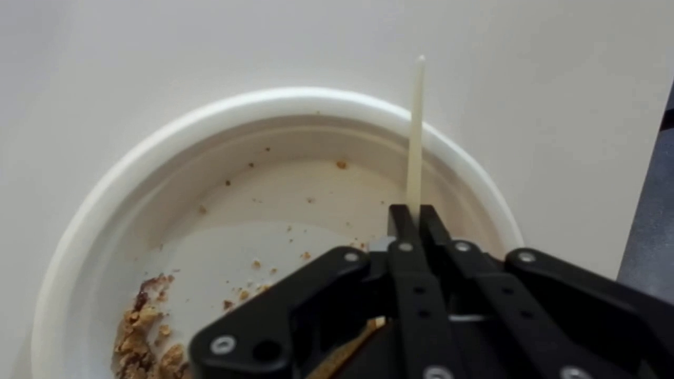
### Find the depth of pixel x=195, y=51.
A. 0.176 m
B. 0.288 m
A

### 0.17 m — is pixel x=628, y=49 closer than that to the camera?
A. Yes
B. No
B

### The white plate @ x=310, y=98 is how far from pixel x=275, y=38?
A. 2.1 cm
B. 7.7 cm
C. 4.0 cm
C

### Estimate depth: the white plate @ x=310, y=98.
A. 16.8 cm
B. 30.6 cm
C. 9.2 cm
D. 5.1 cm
A

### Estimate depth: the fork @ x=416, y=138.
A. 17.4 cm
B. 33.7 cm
A

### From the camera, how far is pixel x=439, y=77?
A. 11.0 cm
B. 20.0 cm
B

